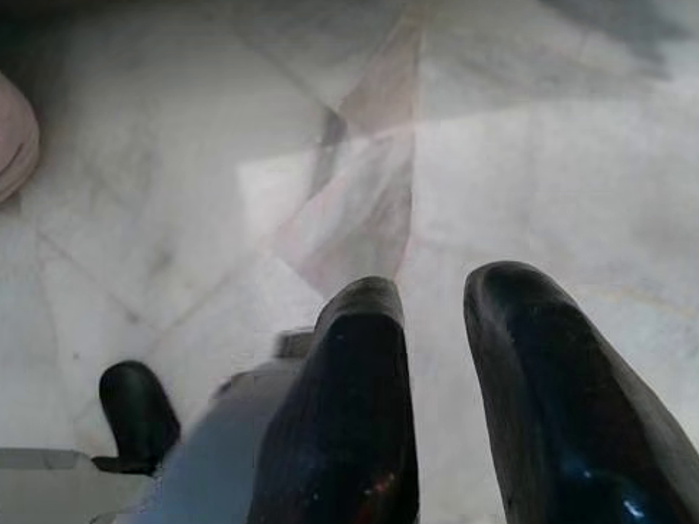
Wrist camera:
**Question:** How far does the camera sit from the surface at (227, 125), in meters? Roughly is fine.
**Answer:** Depth: 0.66 meters.

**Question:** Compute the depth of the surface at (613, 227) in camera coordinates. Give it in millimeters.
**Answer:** Around 633 millimeters.

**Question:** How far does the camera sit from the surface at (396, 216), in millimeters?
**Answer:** The depth is 646 millimeters.

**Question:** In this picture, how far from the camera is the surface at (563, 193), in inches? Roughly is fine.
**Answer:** Approximately 25 inches.

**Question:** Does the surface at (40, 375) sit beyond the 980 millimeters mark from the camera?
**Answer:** No

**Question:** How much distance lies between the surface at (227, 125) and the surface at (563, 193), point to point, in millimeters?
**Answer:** roughly 383 millimeters

